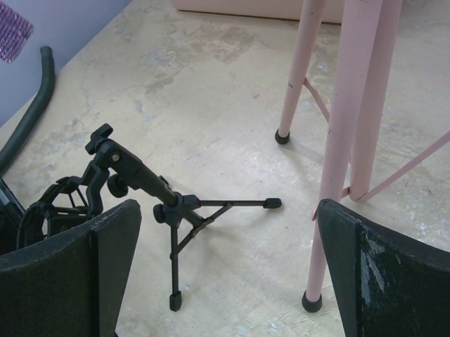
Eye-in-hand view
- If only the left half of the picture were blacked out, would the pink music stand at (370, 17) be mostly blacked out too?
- No
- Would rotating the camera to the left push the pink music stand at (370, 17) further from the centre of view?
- Yes
